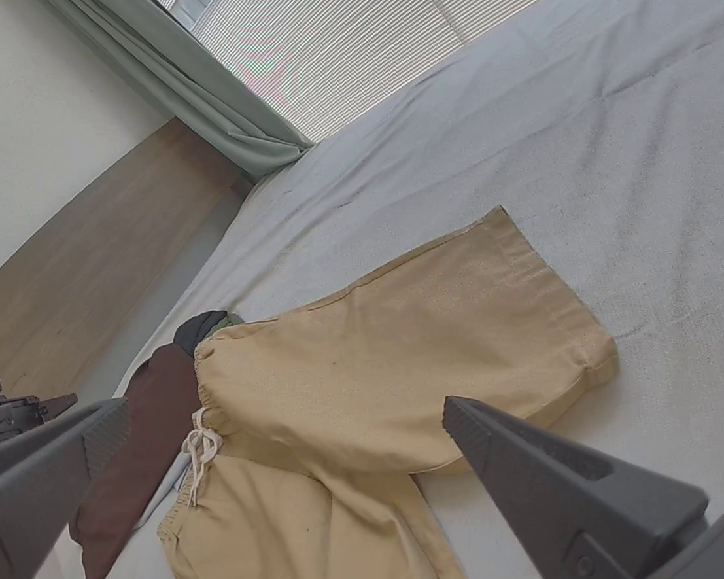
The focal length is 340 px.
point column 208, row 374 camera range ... 402 mm
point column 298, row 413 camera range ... 299 mm
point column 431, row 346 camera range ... 308 mm
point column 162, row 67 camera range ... 923 mm
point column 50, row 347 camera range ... 676 mm
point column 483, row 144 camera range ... 471 mm
